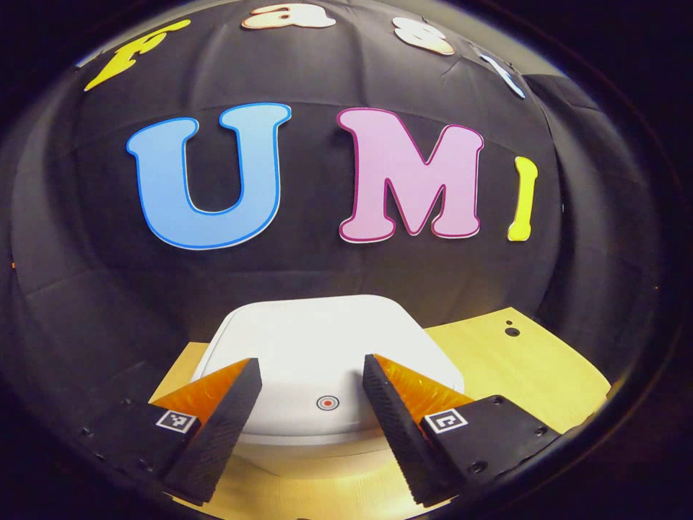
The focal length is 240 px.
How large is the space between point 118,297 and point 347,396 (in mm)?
633

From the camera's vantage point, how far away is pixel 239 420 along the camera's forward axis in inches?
3.18

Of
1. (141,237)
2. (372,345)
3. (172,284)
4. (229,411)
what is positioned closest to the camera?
(229,411)

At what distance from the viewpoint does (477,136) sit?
0.415 m

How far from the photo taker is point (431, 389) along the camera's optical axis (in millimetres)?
99

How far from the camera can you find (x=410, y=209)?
18.25 inches

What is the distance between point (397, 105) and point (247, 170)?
0.332 metres

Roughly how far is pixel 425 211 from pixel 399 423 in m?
0.470

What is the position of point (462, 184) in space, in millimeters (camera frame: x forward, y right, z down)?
(463, 274, -197)

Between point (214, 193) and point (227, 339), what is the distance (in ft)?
0.987

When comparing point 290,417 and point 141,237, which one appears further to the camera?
point 141,237

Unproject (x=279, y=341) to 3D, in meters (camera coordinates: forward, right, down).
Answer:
(0.207, -0.064, 0.091)

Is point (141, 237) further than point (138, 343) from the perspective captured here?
No

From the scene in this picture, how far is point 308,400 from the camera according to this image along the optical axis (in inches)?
5.13

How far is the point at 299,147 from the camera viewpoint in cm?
36.3

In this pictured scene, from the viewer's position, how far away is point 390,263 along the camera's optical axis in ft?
1.702

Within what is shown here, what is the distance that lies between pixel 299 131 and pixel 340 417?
1.476 feet

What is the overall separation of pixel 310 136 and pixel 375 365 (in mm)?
406

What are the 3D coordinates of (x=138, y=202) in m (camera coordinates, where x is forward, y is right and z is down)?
(0.306, -0.406, -0.138)

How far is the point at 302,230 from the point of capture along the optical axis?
436 mm

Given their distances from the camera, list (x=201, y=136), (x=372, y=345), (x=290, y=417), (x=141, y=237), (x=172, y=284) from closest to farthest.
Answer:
(x=290, y=417)
(x=372, y=345)
(x=201, y=136)
(x=141, y=237)
(x=172, y=284)

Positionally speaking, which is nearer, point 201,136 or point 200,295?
point 201,136

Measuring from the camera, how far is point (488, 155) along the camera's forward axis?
445 mm
